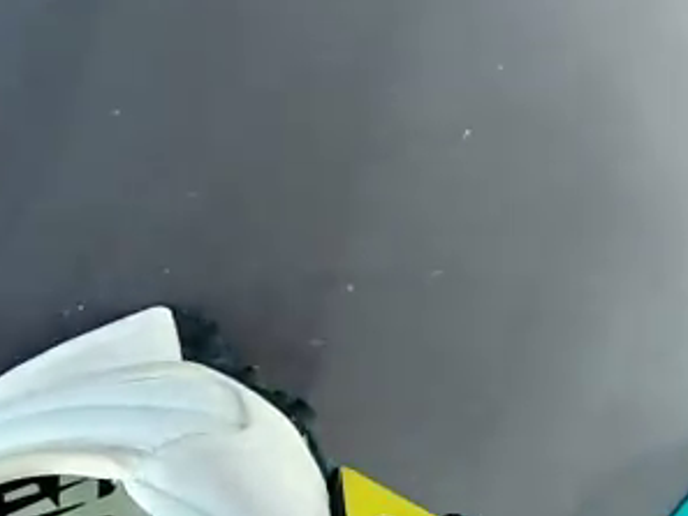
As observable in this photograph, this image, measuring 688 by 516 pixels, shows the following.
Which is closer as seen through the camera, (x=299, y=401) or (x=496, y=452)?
(x=299, y=401)

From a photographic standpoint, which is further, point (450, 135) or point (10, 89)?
point (450, 135)

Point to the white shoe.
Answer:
[119, 396]

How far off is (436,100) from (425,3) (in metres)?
0.049

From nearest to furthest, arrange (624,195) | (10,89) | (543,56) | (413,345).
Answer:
(10,89)
(413,345)
(543,56)
(624,195)

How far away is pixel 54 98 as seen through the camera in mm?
144

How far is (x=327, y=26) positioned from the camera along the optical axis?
18.3 centimetres

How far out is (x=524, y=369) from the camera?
0.216 meters

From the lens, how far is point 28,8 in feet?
0.455

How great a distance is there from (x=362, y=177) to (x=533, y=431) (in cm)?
14.8

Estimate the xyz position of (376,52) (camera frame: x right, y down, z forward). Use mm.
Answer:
(14, -85, 190)

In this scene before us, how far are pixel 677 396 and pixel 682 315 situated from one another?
57 mm

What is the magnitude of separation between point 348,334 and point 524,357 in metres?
0.091

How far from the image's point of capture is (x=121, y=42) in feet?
0.502

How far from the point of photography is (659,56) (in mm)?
276

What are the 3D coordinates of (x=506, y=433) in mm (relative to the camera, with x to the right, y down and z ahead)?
(77, 82, 212)

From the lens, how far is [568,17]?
23.8 cm

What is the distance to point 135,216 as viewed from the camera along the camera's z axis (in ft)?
0.509
